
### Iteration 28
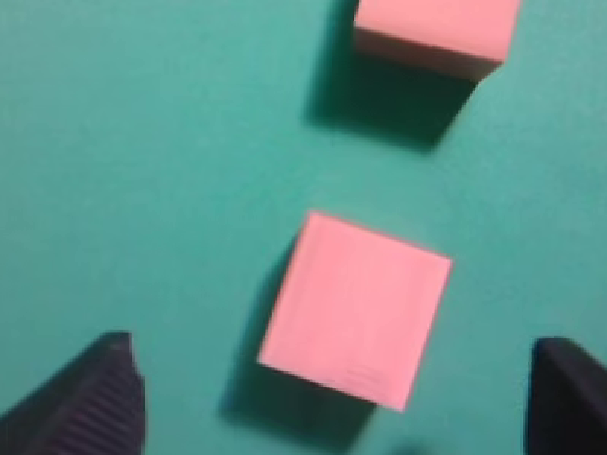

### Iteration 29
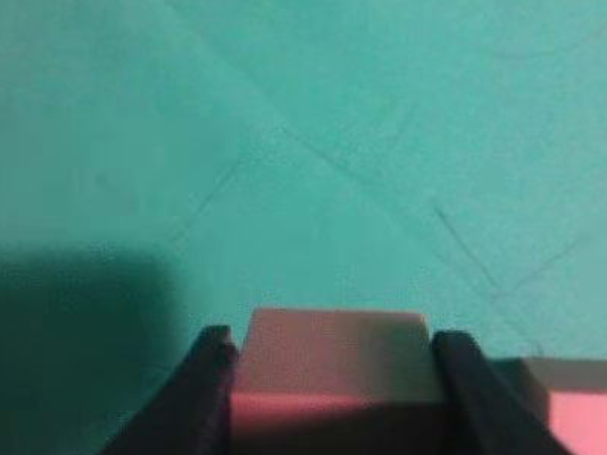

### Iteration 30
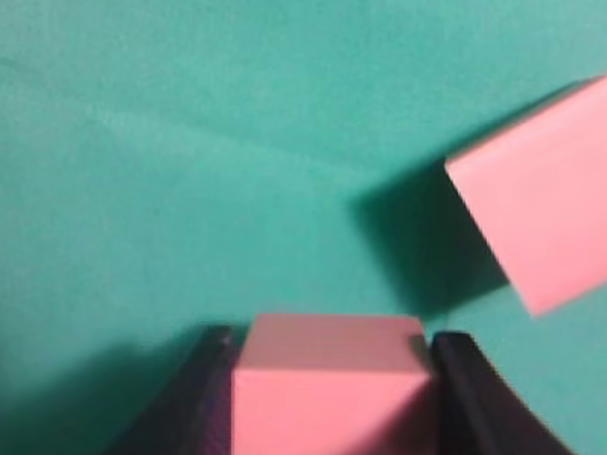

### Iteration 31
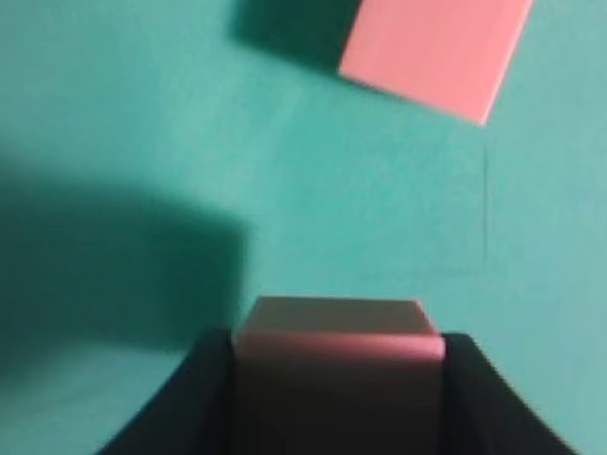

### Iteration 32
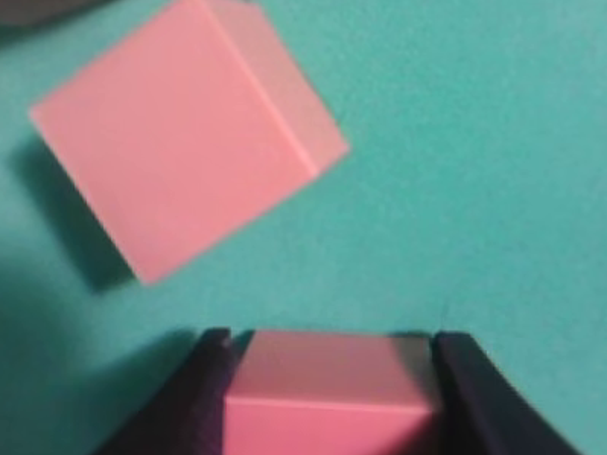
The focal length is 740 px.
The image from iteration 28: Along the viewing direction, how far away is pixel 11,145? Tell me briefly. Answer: The distance from the camera to pixel 11,145 is 17.5 cm.
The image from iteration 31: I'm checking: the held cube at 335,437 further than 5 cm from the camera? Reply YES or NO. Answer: YES.
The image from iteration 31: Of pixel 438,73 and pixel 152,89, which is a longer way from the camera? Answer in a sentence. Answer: Of pixel 438,73 and pixel 152,89, the camera is farther from pixel 152,89.
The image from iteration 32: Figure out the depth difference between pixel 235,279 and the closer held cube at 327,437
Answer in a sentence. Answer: Pixel 235,279 is more remote from the camera than the held cube at 327,437 by 3.5 cm.
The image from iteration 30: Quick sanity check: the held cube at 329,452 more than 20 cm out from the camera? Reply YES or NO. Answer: NO.
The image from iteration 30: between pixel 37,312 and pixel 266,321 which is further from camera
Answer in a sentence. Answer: Seen from the camera, of pixel 37,312 and pixel 266,321 the further one is pixel 37,312.
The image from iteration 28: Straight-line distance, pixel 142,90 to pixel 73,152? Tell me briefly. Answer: The 3D distance between pixel 142,90 and pixel 73,152 comes to 2.1 cm.
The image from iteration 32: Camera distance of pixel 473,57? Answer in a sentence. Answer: From where the picture was taken, pixel 473,57 is about 11.9 cm away.
